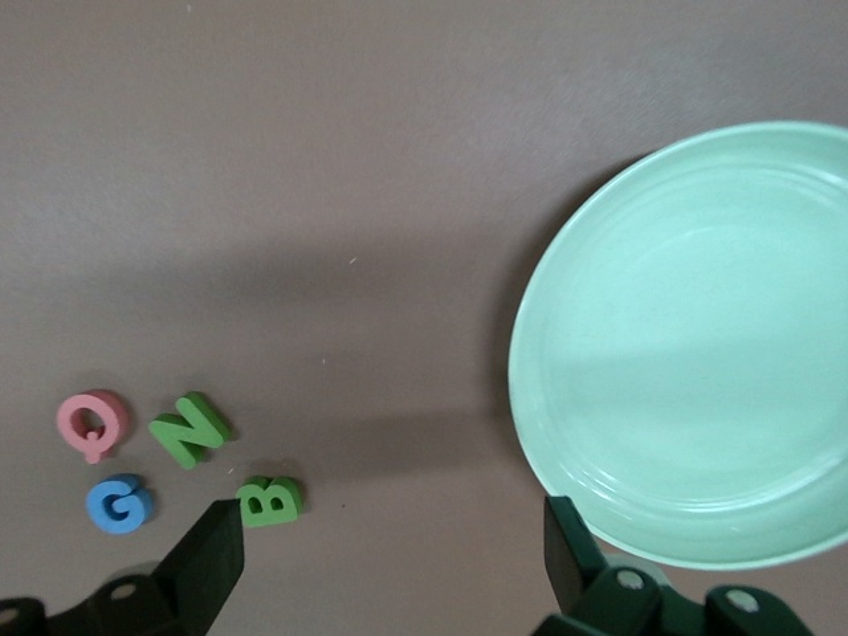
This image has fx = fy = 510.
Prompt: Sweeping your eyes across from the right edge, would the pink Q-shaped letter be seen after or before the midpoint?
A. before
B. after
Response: B

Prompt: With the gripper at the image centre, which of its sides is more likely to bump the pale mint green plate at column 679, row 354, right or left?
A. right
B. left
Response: A

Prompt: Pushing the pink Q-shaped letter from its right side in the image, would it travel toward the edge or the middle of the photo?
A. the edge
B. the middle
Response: A

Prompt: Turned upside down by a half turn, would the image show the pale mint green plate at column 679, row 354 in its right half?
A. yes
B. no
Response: B

